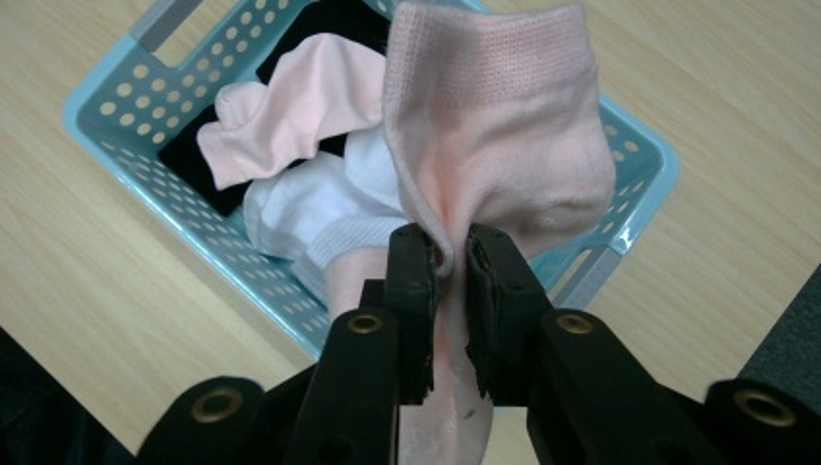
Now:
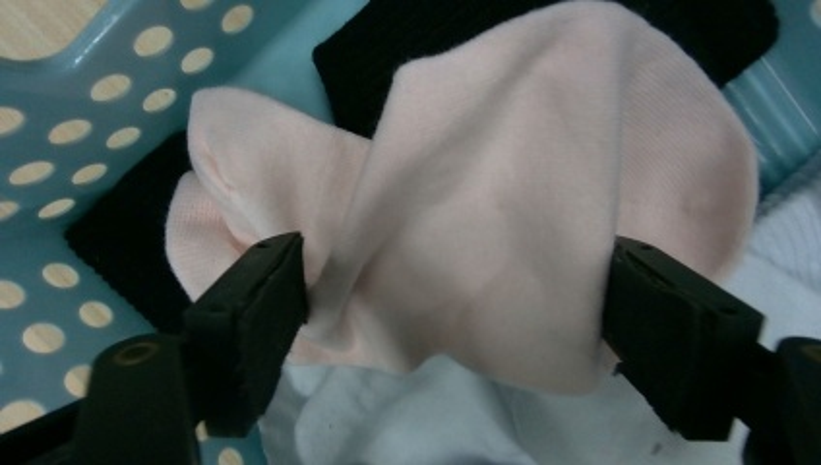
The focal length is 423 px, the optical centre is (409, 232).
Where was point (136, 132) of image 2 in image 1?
[191, 105]
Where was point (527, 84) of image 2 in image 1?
[318, 55]
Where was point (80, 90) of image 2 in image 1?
[180, 79]
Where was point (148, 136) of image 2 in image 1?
[194, 109]
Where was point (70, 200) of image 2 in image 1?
[163, 135]
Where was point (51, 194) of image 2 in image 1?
[159, 128]
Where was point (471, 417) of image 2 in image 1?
[338, 201]
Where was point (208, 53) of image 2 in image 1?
[218, 73]
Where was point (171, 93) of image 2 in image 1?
[204, 89]
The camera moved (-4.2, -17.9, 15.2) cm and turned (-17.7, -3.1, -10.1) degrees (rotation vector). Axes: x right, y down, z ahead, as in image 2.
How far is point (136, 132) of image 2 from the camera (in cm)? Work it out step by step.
Same point in image 1: (191, 105)
Lens distortion: small
Without the rotation = (191, 105) rotated by (17.7, 3.1, 10.1) degrees = (226, -94)
Disparity in y = -94 - 132 = -226 px
Pixels from centre = -94 - 232 = -326 px
Depth = (focal length · move down - pixels from centre · move ahead) / disparity = (423 · (-17.9) - (-326) · 15.2) / (-226) = (-7571.7 - (-4955.2)) / (-226) = -2616.5 / (-226) = 11.6 cm
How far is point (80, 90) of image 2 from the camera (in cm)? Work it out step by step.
Same point in image 1: (180, 79)
Lens distortion: small
Without the rotation = (180, 79) rotated by (17.7, 3.1, 10.1) degrees = (214, -132)
Disparity in y = -132 - 90 = -222 px
Pixels from centre = -132 - 232 = -364 px
Depth = (focal length · move down - pixels from centre · move ahead) / disparity = (423 · (-17.9) - (-364) · 15.2) / (-222) = (-7571.7 - (-5532.8)) / (-222) = -2038.9 / (-222) = 9.2 cm
